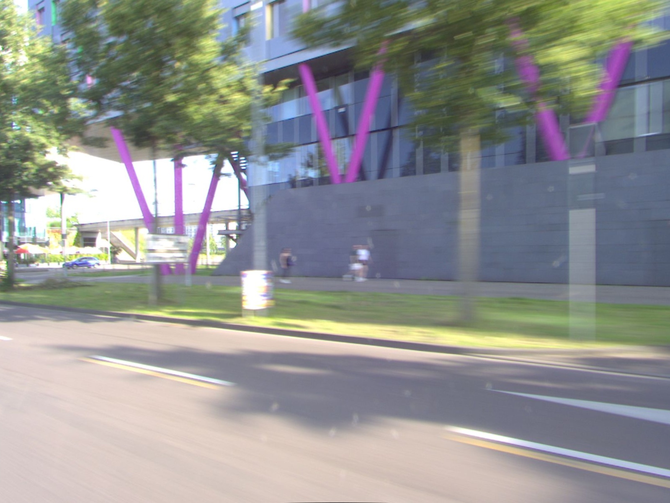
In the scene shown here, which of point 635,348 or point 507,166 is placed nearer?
point 635,348

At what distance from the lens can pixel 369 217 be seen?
21285 millimetres

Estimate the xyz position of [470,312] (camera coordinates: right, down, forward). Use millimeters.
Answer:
(2754, 1200, 8345)

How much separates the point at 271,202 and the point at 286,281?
6370mm

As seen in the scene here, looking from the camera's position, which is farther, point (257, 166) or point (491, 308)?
point (491, 308)

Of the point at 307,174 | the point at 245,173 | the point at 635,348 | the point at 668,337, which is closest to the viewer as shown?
the point at 635,348

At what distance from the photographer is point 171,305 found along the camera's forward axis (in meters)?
12.7

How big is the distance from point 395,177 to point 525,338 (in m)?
16.2

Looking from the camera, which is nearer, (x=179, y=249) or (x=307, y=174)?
(x=179, y=249)

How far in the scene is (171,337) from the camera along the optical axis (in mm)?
8309

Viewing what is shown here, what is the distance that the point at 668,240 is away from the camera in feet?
49.6

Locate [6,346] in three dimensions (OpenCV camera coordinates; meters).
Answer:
(-5.91, 1.64, 7.38)

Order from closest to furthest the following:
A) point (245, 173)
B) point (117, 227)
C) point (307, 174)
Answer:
1. point (307, 174)
2. point (245, 173)
3. point (117, 227)

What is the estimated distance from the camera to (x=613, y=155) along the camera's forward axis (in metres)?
17.3

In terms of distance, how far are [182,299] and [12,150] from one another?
10.8m

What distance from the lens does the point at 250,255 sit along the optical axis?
25475 millimetres

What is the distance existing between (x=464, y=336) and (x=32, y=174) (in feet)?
77.4

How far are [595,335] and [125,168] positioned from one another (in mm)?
33265

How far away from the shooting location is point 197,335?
8.54 metres

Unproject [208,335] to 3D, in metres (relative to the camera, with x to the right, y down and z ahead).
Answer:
(-2.59, 1.67, 8.43)

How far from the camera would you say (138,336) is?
329 inches

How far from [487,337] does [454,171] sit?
1501 centimetres

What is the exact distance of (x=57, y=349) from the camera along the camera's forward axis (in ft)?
23.4
